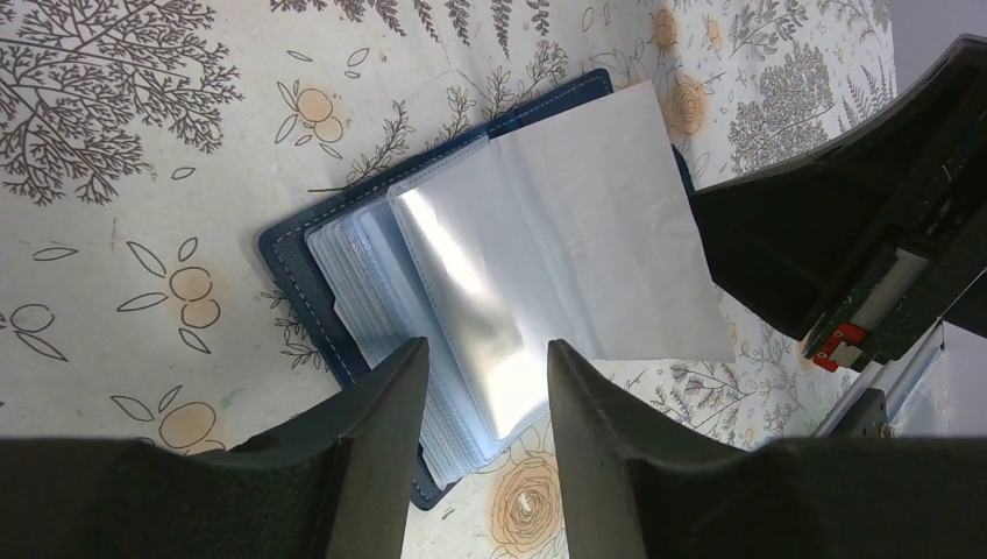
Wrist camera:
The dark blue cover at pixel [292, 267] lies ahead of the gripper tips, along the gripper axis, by 12 millimetres.
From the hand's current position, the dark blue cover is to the left.
